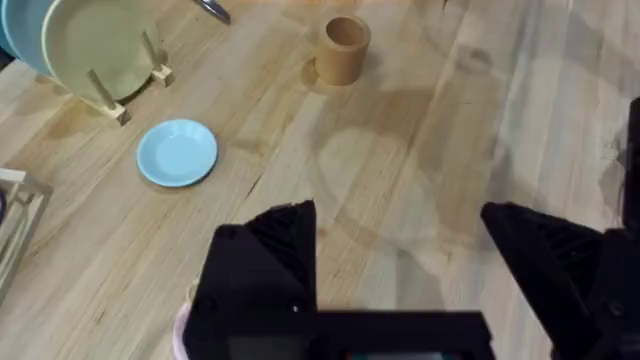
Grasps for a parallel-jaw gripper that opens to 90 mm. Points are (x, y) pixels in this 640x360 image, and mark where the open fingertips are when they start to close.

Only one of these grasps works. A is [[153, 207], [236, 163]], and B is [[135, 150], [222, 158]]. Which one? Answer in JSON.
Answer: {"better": "B", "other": "slips"}

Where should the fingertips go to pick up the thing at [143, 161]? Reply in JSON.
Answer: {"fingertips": [[136, 173], [221, 139]]}

